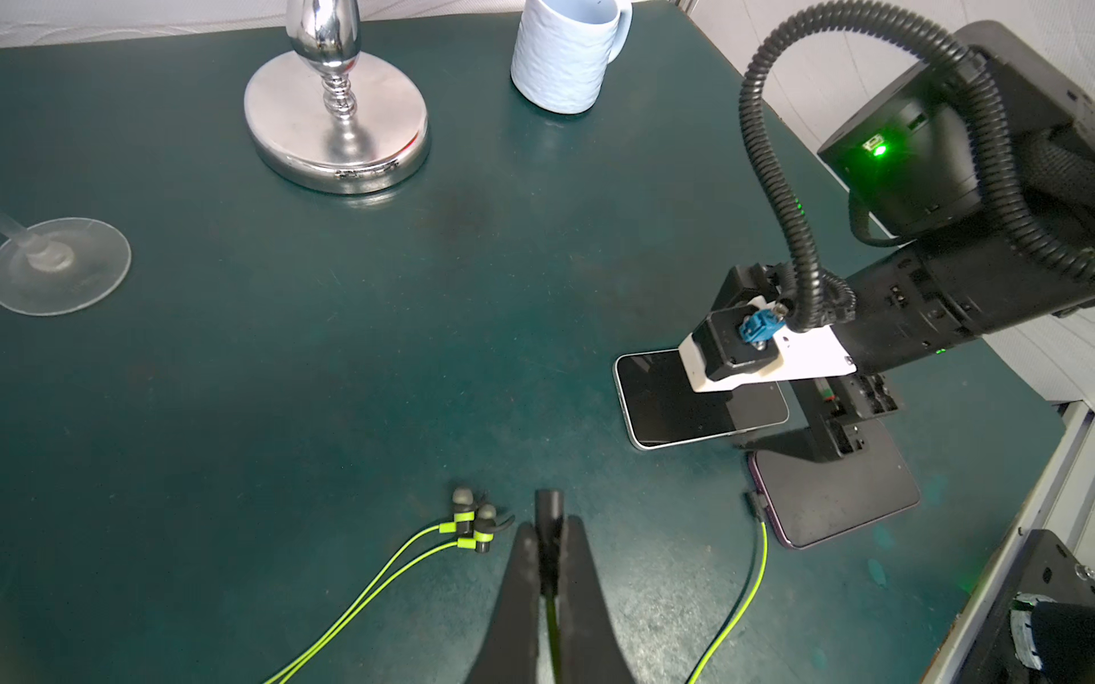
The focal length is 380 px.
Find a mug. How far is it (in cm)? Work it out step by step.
Location: (572, 34)
Edges: (516, 40), (612, 60)
Apparent span = √((612 - 516)² + (60 - 40)²) = 98 px
Physical span ≈ 10.0 cm
Depth = focal length × physical span / apparent span = 380 × 10.0 / 98 = 38.8 cm
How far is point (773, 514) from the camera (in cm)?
29.0
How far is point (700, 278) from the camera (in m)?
0.37
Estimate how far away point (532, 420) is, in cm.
28.1
